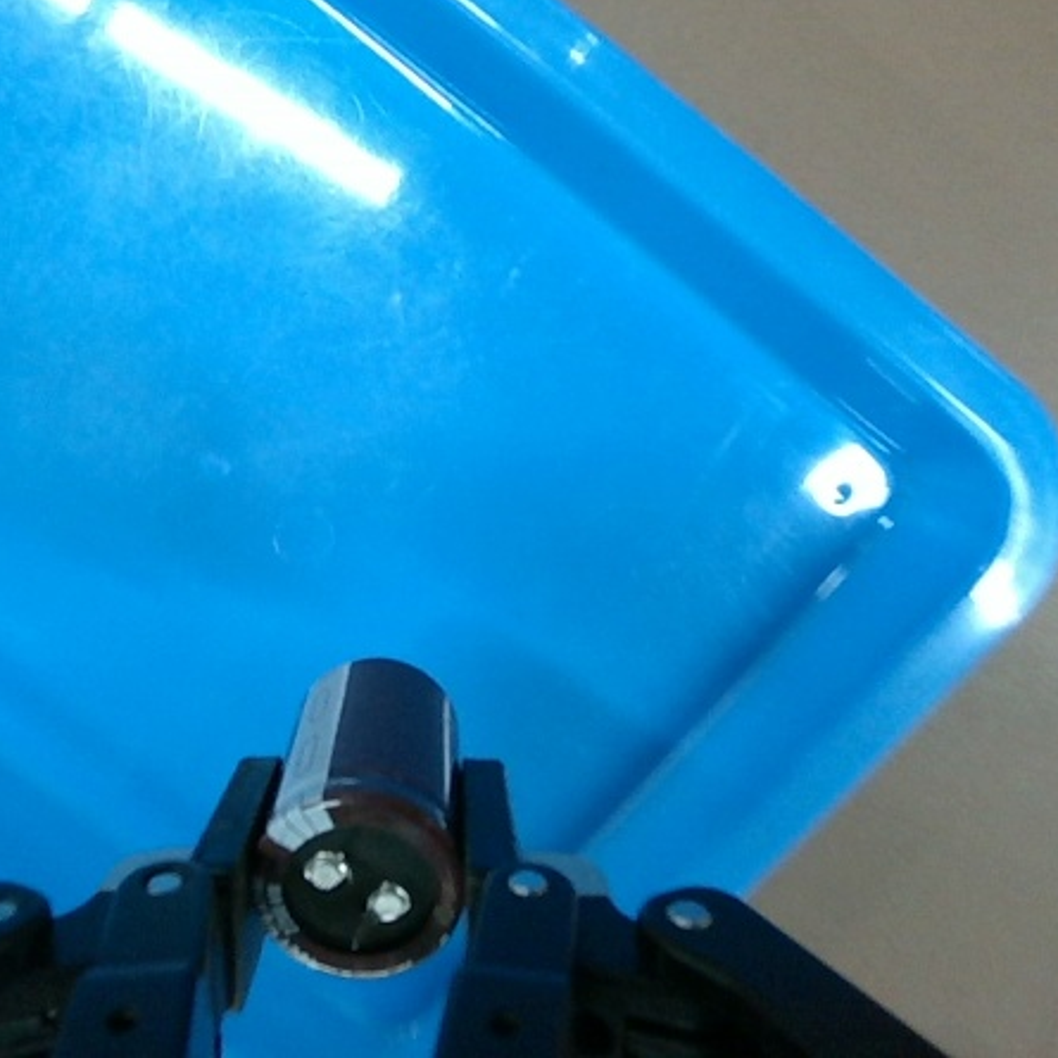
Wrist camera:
**Question:** If the blue tray at pixel (x=189, y=315) gets towed away from the middle of the image, which side goes first, left or right?
**Answer:** left

**Question:** Splitting the image down the middle and listing items per half, on which half's list, left or right, does the capacitor not appear?
**Answer:** right

